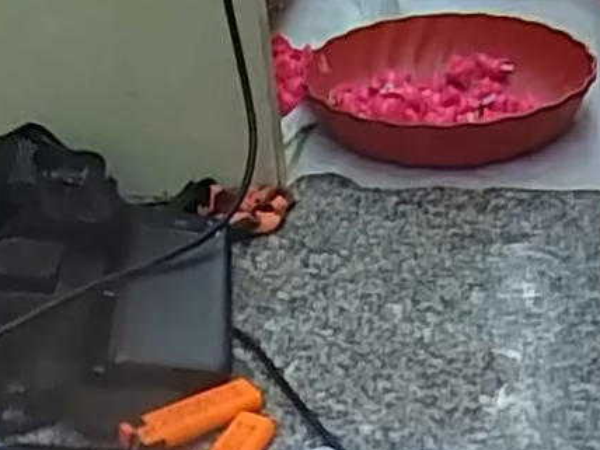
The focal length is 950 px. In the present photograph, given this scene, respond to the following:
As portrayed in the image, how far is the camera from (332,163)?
0.779 meters

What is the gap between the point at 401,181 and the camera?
0.767 m

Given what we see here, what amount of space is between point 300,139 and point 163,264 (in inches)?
9.74

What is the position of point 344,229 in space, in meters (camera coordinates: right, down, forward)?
(0.033, 0.003, 0.718)

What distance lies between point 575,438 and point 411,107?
36.6cm

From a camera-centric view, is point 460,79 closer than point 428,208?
No

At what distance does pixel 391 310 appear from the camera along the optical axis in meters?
0.625

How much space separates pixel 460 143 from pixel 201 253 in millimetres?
241

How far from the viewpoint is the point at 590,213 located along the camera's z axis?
70.6 cm

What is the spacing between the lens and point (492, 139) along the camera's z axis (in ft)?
2.458

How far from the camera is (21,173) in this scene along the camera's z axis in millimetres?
702

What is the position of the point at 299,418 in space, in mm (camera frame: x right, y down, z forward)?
(0, 111, 547)

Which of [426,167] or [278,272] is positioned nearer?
[278,272]

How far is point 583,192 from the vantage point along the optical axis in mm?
730

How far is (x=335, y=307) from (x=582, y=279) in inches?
6.55

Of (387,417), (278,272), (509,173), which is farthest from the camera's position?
(509,173)

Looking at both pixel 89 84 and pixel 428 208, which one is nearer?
pixel 428 208

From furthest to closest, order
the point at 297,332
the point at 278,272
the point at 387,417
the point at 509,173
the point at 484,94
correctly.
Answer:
the point at 484,94, the point at 509,173, the point at 278,272, the point at 297,332, the point at 387,417

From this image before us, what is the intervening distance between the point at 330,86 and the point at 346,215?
0.195 meters

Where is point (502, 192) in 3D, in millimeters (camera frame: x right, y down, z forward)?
(158, -25, 741)

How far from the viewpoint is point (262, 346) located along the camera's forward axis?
0.603 m

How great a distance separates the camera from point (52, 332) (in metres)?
0.576

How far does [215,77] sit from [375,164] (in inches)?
7.84
